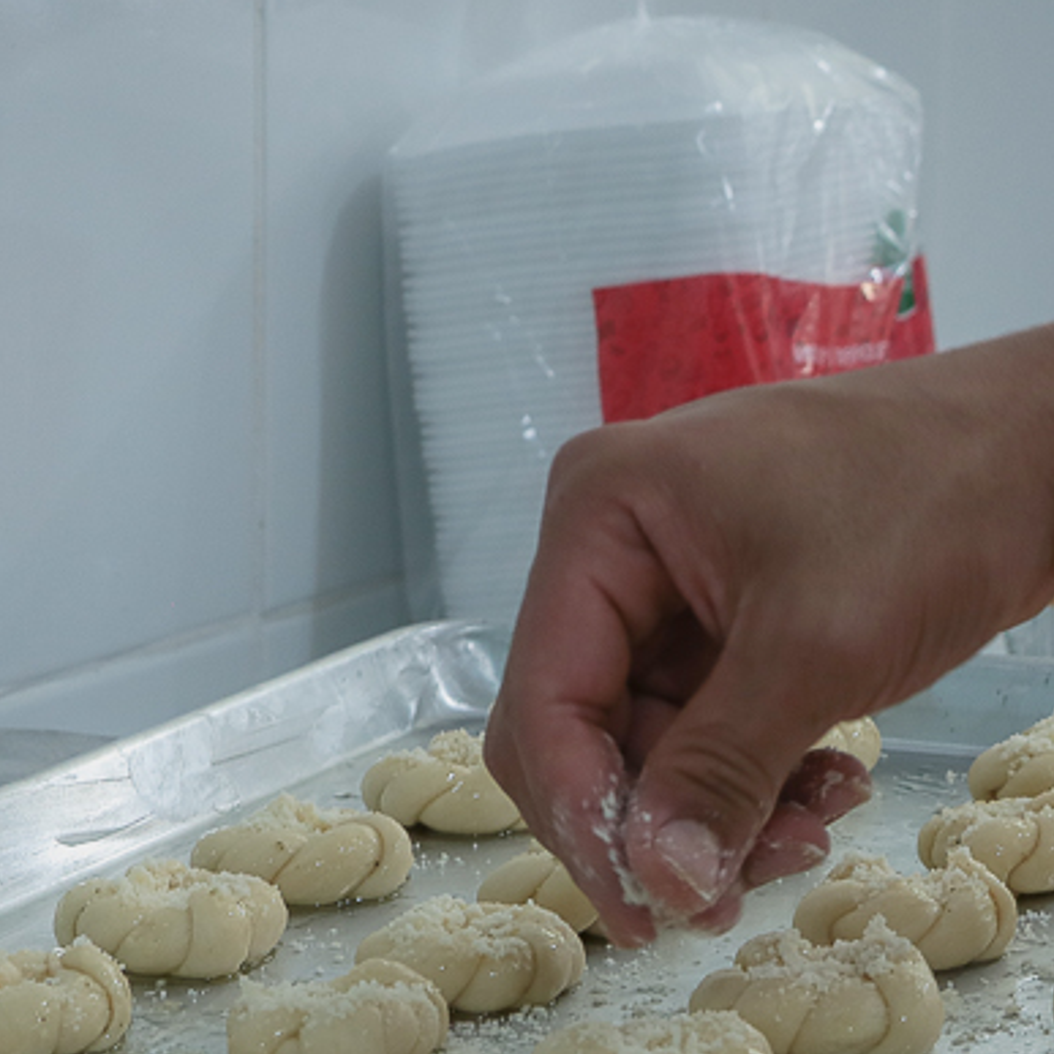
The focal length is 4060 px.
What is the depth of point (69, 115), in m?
1.12
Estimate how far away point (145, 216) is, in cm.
115.5
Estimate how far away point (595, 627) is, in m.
0.87
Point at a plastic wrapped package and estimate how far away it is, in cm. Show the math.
Position in the image: (630, 260)
Opposite edges: (401, 448), (878, 66)
Apparent size = √((878 - 401)² + (448 - 66)²) = 611 px
True size ≈ 18.3 cm
Distance from the camera = focal length · true size / apparent size = 4060 · 18.3 / 611 = 121.6 cm
